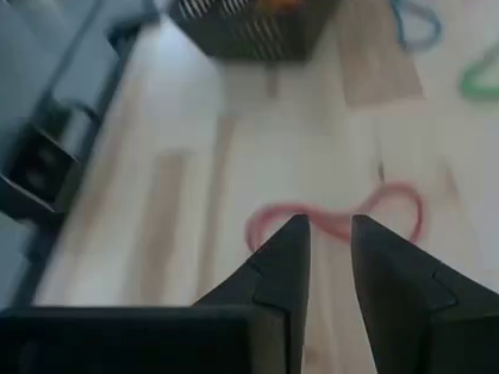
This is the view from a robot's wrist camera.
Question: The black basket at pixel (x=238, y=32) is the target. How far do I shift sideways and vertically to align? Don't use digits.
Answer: Left by two inches and up by two inches

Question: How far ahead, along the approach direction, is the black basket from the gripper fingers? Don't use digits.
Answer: Seven inches

